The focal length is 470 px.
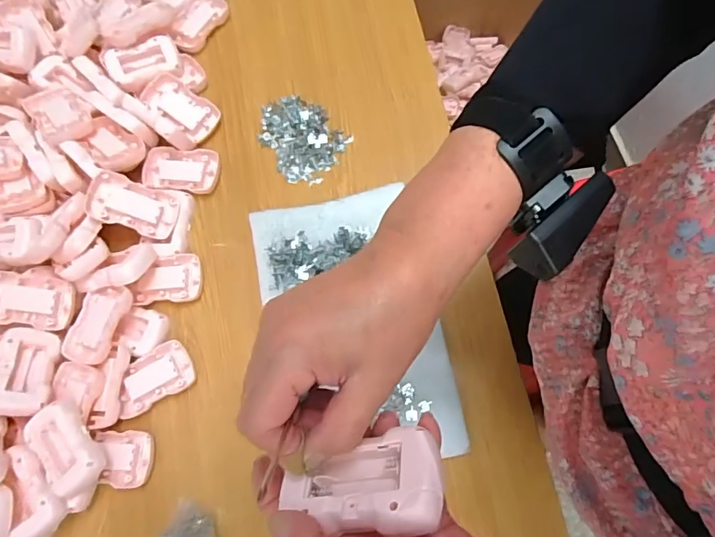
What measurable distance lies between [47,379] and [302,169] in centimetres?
35.5

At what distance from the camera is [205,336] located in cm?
55.0

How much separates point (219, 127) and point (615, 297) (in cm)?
53.0

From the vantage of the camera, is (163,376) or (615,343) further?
(163,376)

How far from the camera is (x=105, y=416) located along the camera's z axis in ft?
1.63

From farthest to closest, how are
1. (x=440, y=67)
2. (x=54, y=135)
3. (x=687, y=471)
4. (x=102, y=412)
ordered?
(x=440, y=67) → (x=54, y=135) → (x=102, y=412) → (x=687, y=471)

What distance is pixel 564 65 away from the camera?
250 millimetres

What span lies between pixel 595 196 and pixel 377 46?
1.852 feet

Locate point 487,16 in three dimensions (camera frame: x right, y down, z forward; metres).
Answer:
(0.372, -0.713, 1.351)

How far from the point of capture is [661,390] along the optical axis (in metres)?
0.23

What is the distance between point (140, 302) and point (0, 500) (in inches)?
8.57

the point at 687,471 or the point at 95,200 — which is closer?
the point at 687,471

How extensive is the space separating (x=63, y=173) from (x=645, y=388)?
0.62 metres

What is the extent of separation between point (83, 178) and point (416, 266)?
493 millimetres

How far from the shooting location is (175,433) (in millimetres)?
516

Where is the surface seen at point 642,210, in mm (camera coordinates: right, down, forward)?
(168, -34, 269)

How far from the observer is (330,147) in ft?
1.97

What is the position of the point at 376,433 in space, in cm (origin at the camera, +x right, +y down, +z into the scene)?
(1.1, 9.2, 26.2)

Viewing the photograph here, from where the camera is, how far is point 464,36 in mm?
1421

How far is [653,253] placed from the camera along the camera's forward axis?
0.21 meters

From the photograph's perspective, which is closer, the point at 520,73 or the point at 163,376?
the point at 520,73

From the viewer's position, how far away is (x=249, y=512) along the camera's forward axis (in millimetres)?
498

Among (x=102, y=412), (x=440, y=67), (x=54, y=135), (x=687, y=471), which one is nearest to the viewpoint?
(x=687, y=471)
